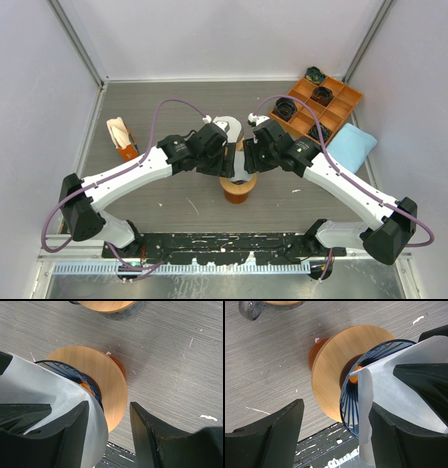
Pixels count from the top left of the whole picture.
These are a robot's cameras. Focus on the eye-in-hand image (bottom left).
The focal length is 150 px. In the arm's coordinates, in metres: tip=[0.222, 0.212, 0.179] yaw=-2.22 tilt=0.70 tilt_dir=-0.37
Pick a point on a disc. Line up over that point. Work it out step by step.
Disc: pixel (105, 377)
Where the gripper would land: (113, 397)
Offset right in the picture ≈ -0.010 m
Offset up in the picture ≈ 0.023 m
Picture right, in the arm's axes = (cos(yaw), sin(yaw)) = (cos(-2.22), sin(-2.22)) = (-0.605, -0.797)
Picture up, in the arm's axes = (-sin(yaw), cos(yaw)) = (0.797, -0.605)
Move = offset right × picture right + offset up × picture up = -0.010 × (-0.605, -0.797) + 0.023 × (0.797, -0.605) = (0.024, -0.006) m
Goal = tip + move = (0.222, 0.212) + (0.024, -0.006) = (0.246, 0.206) m
Length of the move = √(0.024² + (-0.006)²) = 0.025 m
Already lined up (within 0.02 m)? 0.025 ≥ 0.02, so no
